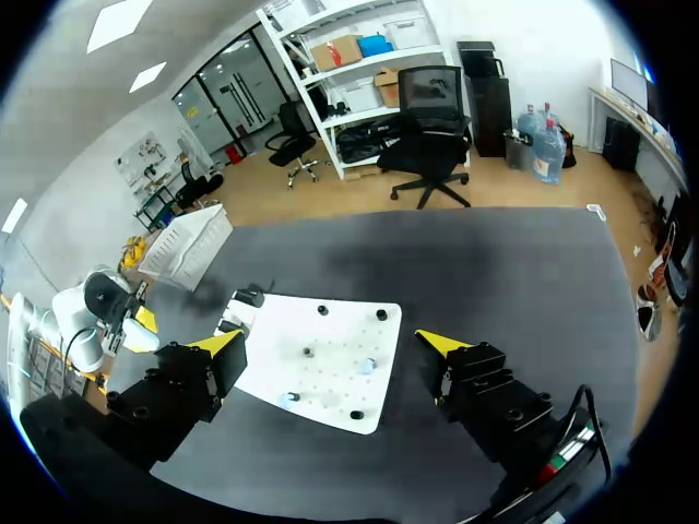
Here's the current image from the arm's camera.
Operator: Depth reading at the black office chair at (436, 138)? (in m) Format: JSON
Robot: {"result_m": 1.266}
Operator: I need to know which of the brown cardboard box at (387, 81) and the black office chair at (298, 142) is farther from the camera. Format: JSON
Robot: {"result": "black office chair"}
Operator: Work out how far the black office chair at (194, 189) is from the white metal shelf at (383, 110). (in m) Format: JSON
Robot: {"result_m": 2.739}
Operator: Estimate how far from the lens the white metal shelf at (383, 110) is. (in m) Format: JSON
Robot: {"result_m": 1.448}
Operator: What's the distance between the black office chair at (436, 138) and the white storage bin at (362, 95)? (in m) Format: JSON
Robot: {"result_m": 0.633}
